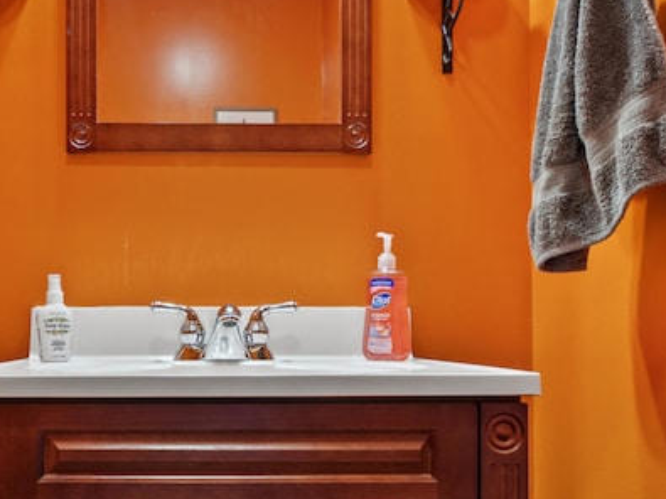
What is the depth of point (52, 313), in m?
1.317
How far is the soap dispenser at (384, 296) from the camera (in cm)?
134.0
